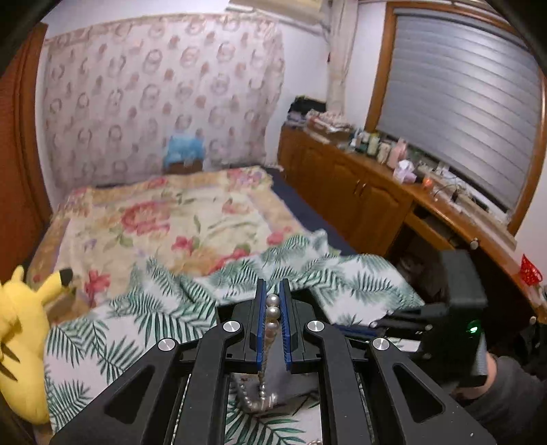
Q: closest to cam between pixel 276,137 and pixel 197,163?
A: Pixel 197,163
Q: Under 50 centimetres from the camera, pixel 319,315? (Y/N)
A: Y
Q: Camera distance of pixel 107,144? I need it in centimeters.
A: 126.2 centimetres
Q: Pixel 372,279 vs pixel 332,317, which is nearer the lens?
A: Pixel 332,317
Q: What distance separates pixel 445,242 from the camera? I need it in centimeters.
A: 85.5 centimetres
